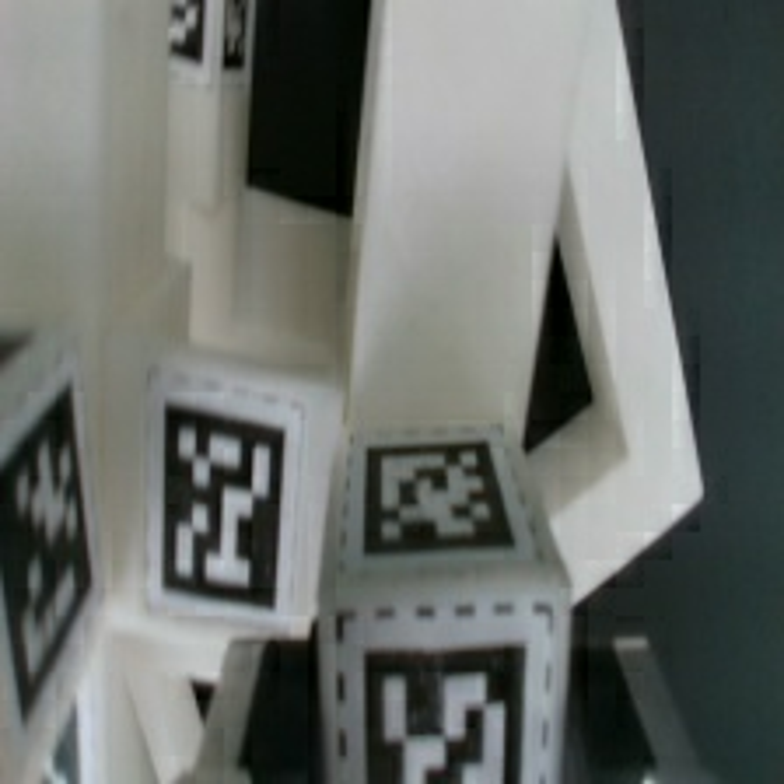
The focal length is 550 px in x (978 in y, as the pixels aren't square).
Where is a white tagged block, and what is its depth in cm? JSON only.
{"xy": [446, 624], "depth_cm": 6.7}
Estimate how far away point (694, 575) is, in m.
0.221
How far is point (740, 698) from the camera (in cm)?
23.2
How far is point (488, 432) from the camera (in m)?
0.099
